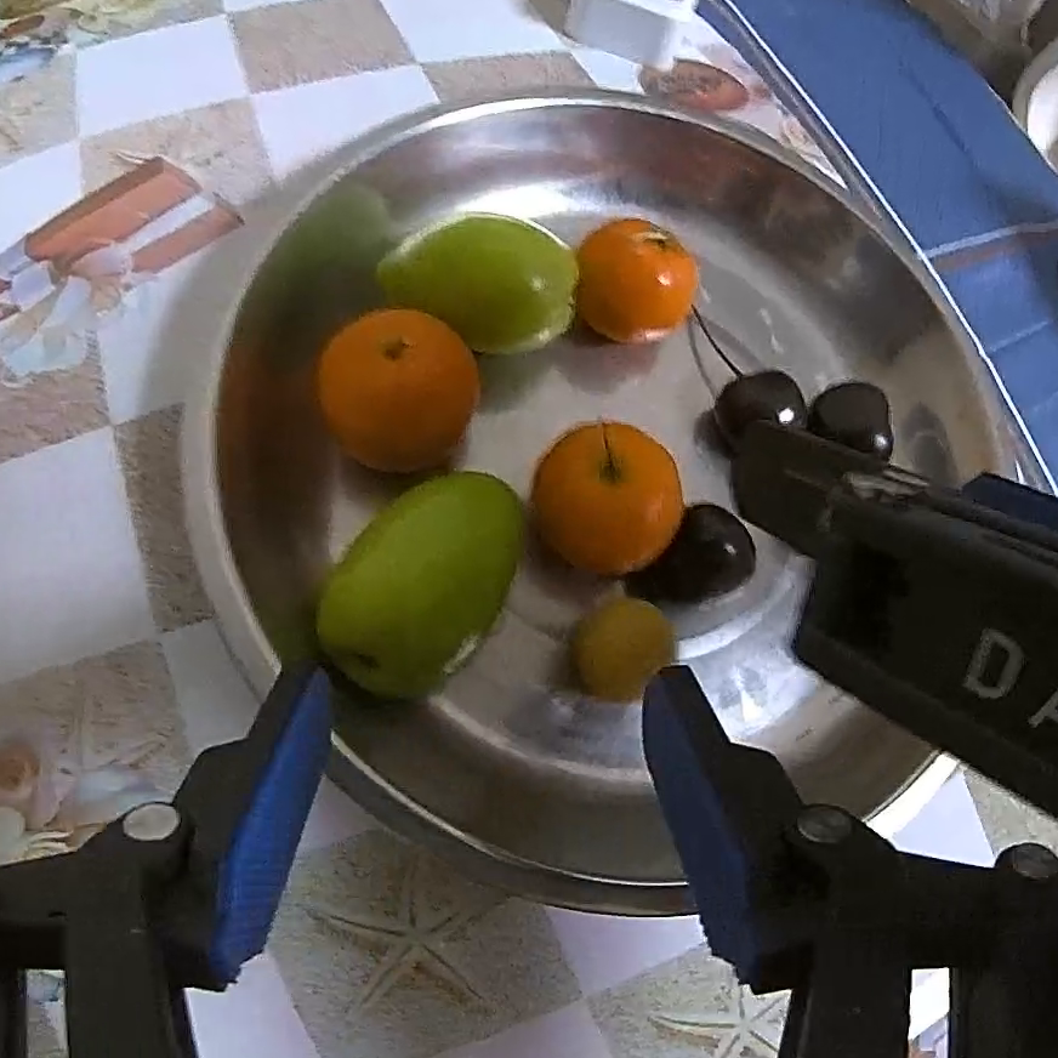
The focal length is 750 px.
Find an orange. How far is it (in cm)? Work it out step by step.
Location: (394, 376)
Edges: (397, 308), (397, 472)
Apparent size = 472 - 308 = 164 px
True size ≈ 4.0 cm
Depth = focal length * true size / apparent size = 750 * 4.0 / 164 = 18.3 cm
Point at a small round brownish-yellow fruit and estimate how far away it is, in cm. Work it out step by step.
Location: (624, 644)
Edges: (582, 688), (658, 608)
Apparent size = sqrt((658 - 582)^2 + (688 - 608)^2) = 110 px
True size ≈ 2.6 cm
Depth = focal length * true size / apparent size = 750 * 2.6 / 110 = 17.7 cm
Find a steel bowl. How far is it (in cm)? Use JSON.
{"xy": [516, 775], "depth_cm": 16.6}
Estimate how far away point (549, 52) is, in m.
0.272
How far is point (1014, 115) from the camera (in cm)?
34.0
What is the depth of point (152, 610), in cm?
17.4
